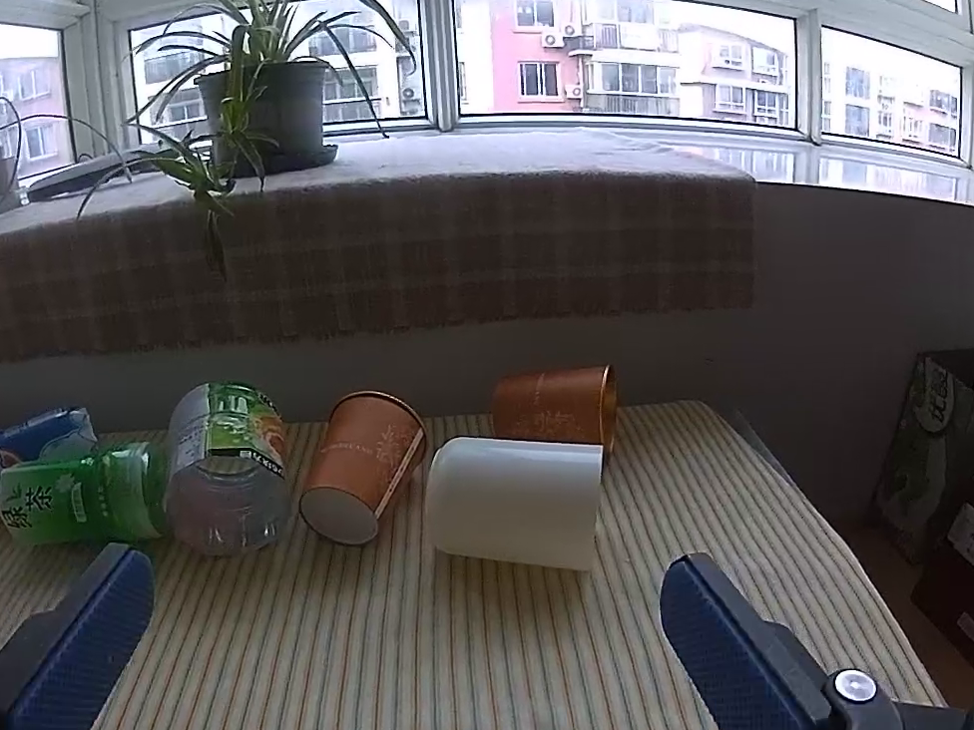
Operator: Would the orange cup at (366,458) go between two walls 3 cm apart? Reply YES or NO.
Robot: NO
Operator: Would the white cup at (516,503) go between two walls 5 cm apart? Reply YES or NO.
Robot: NO
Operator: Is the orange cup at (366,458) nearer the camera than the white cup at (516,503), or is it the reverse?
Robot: the white cup
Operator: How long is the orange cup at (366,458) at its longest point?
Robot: 10.4 cm
